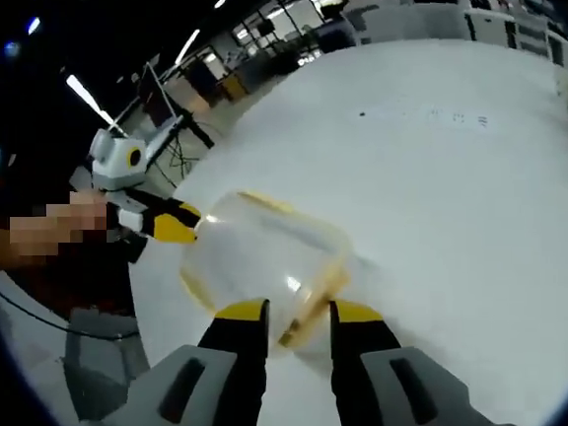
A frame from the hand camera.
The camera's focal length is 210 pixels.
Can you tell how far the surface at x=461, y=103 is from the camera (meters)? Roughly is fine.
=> 0.21 m
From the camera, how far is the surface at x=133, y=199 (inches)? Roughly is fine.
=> 9 in
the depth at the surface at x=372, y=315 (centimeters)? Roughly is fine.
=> 9 cm
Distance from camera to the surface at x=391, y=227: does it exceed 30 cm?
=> no
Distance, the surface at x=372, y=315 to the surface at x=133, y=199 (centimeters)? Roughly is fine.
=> 30 cm
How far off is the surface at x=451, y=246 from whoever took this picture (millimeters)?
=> 142 mm
